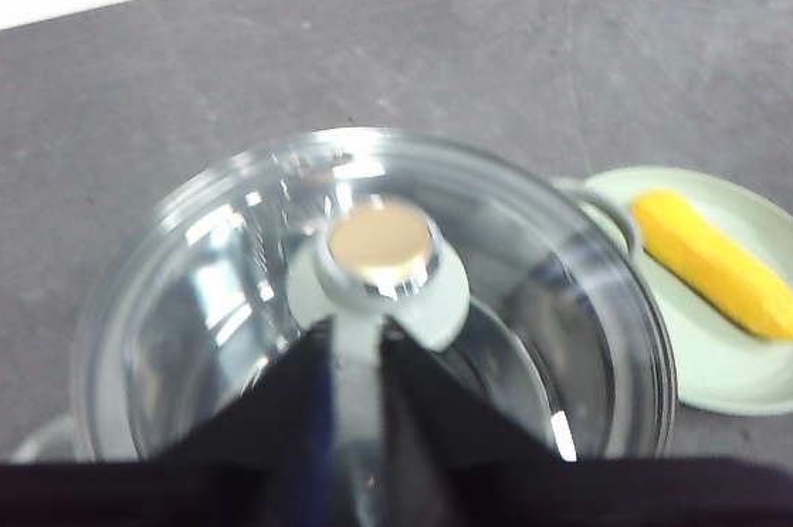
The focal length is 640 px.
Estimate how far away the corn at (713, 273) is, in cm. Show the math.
Real span ≈ 4.2 cm
Edges: (698, 292), (738, 243)
Apparent span = √((738 − 698)² + (292 − 243)²) = 63 px
Distance from the camera = focal length × real span / apparent span = 640 × 4.2 / 63 = 42.7 cm
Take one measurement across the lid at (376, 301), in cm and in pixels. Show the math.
Real span ≈ 24.5 cm
Edges: (91, 301), (650, 301)
Apparent span = 650 − 91 = 559 px
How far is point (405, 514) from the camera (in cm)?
10.3
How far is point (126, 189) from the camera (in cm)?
51.7
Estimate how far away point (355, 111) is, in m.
0.584
